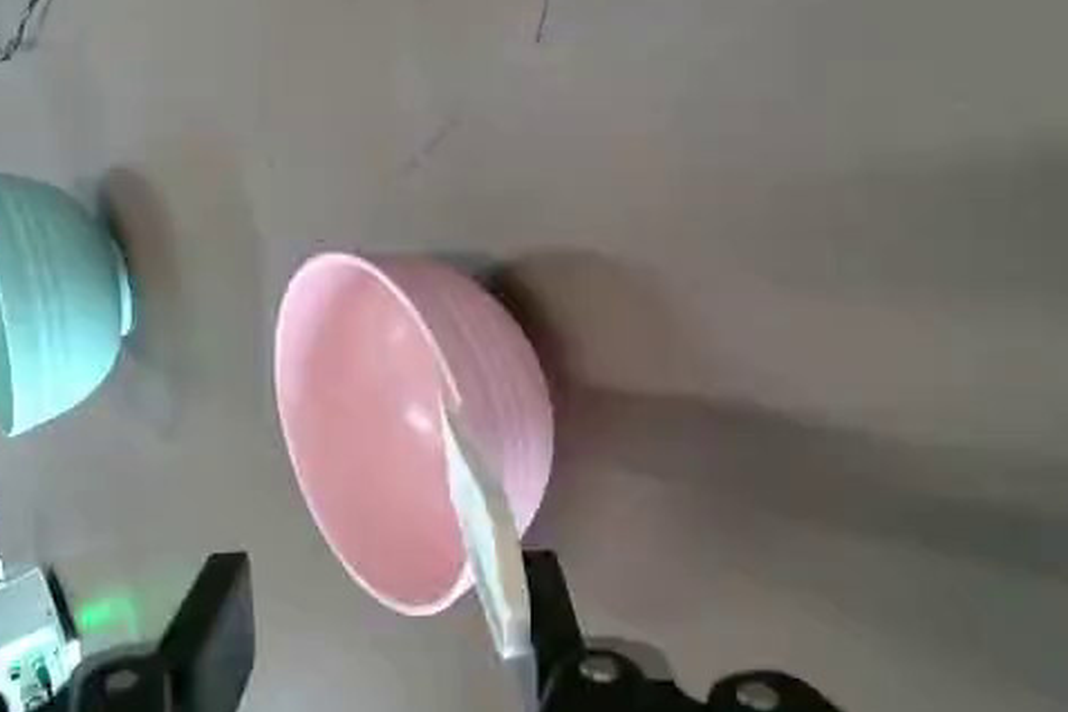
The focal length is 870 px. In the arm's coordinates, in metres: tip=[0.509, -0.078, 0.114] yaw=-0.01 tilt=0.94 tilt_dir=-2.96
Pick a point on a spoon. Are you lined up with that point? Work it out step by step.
Spoon: pixel (478, 511)
Where the gripper would land if lowered straight down: (487, 539)
Gap right in the picture ≈ -0.007 m
Gap up in the picture ≈ 0.002 m
Picture right, in the arm's axes = (cos(yaw), sin(yaw)) = (cos(-0.01), sin(-0.01)) = (1.000, -0.010)
Picture up, in the arm's axes = (-sin(yaw), cos(yaw)) = (0.010, 1.000)
Move = gap right * picture right + gap up * picture up = -0.007 * (1.000, -0.010) + 0.002 * (0.010, 1.000) = (-0.007, 0.002) m
Target = tip + move = (0.509, -0.078) + (-0.007, 0.002) = (0.502, -0.076) m
Length of the move = sqrt((-0.007)^2 + 0.002^2) = 0.007 m
Lined up (within 0.02 m)? 0.007 < 0.02, so yes
